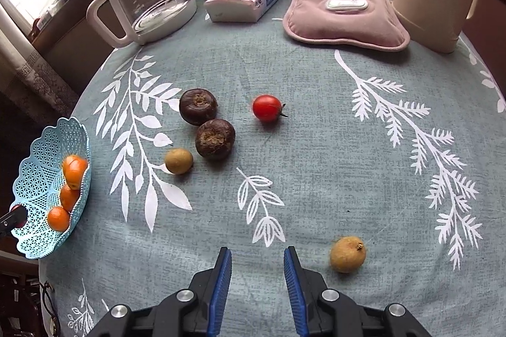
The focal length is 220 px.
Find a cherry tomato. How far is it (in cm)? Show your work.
Location: (267, 108)
Edges: (252, 111), (285, 106)
Apparent span = √((285 − 252)² + (111 − 106)²) = 33 px
Real span ≈ 3.2 cm
Distance from the camera = focal length × real span / apparent span = 220 × 3.2 / 33 = 21.3 cm
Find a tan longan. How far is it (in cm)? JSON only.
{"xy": [347, 253], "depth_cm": 14.7}
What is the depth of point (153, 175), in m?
0.226
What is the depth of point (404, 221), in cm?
16.0
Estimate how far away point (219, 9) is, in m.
0.264
